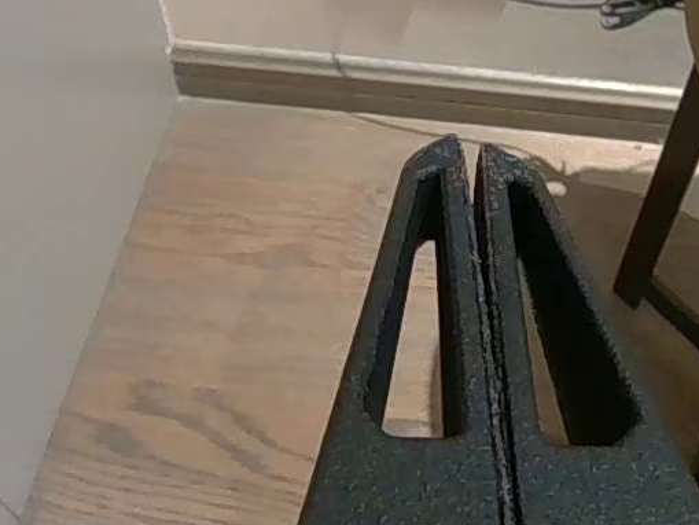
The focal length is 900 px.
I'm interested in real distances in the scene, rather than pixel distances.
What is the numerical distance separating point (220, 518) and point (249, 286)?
231 millimetres

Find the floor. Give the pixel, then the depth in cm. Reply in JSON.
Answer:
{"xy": [203, 353], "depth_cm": 87.8}

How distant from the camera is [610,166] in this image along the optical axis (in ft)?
3.344

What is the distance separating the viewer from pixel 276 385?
86.0 cm

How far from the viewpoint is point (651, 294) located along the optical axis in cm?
89.1

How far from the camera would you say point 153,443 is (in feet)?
2.728

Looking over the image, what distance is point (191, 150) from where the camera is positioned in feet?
3.303

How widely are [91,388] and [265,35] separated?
39.4cm

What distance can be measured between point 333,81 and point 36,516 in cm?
51.9

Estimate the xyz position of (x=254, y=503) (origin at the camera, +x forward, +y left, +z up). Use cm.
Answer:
(80.4, 8.1, -21.0)

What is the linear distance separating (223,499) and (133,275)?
0.249 m

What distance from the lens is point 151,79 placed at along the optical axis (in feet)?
3.058

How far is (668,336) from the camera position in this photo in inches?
36.60

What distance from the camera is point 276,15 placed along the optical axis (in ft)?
2.970

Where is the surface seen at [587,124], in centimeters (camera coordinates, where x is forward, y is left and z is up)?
(99.2, -27.1, 15.7)
